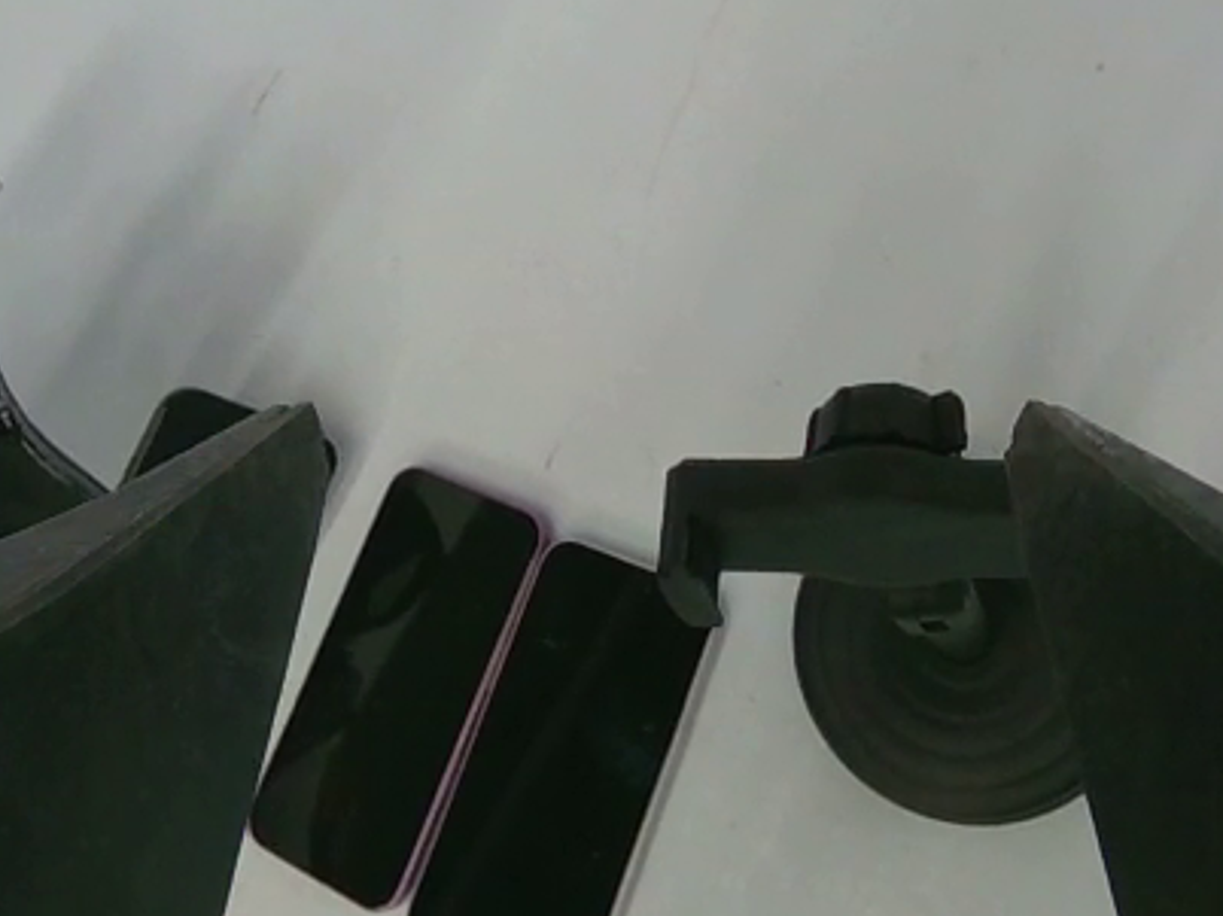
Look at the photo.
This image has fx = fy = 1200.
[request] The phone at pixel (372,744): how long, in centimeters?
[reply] 14.4 cm
